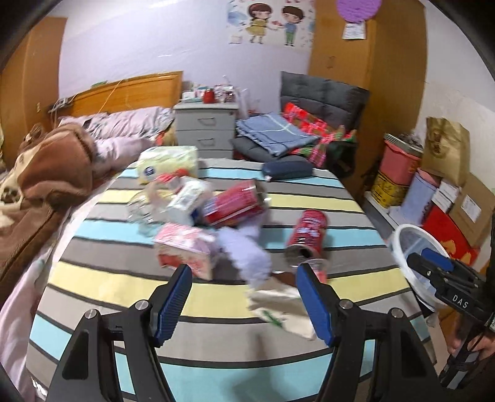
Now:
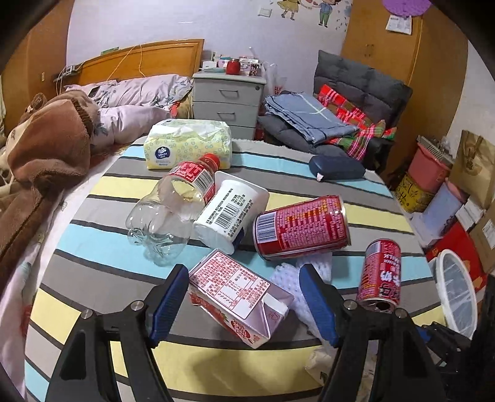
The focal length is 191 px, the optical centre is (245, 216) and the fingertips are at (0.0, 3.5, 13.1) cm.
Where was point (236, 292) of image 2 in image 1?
[183, 236]
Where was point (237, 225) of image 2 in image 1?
[192, 205]
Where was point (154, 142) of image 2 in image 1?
[142, 164]
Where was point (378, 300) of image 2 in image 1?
[295, 245]
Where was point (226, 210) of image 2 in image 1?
[186, 197]
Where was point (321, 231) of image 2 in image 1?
[240, 200]
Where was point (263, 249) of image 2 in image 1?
[209, 219]
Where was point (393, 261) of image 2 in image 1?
[312, 221]
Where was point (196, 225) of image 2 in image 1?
[168, 208]
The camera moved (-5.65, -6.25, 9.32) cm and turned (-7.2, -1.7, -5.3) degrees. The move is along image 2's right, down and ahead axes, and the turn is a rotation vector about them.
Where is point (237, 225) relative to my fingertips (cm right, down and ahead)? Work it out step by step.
In image 1: (192, 205)
Lens distortion: small
Without the rotation = (192, 205) rotated by (7.2, 1.7, 5.3) degrees = (200, 176)
Disparity in y = 176 - 225 = -49 px
Pixels from centre = 176 - 216 = -40 px
Depth = (focal length * move down - pixels from centre * move ahead) / disparity = (191 * (-6.25) - (-40) * 9.32) / (-49) = (-1193.75 - (-372.8)) / (-49) = -820.95 / (-49) = 16.8 cm
Right of the camera = (x - centre x) * depth / focal length = (237 - 245) * 16.8 / 191 = -0.7 cm
Down from the camera = (y - centre y) * depth / focal length = (225 - 216) * 16.8 / 191 = 0.8 cm
Offset = (right, down, depth) - fingertips = (-0.7, 0.8, 16.8) - (0.0, 3.5, 13.1) = (-0.7, -2.7, 3.7) cm
If I closed now, would that point be between the fingertips? no
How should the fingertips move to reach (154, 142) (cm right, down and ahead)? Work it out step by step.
In image 1: (142, 164)
Lens distortion: too large to triangulate
Estimated depth ~ 23.5 cm
Right of the camera ~ -13.1 cm
Down from the camera ~ -10.7 cm
Offset = (right, down, depth) - fingertips = (-13.1, -10.7, 23.5) - (0.0, 3.5, 13.1) = (-13.1, -14.2, 10.4) cm
If I closed now, would that point be between the fingertips? no
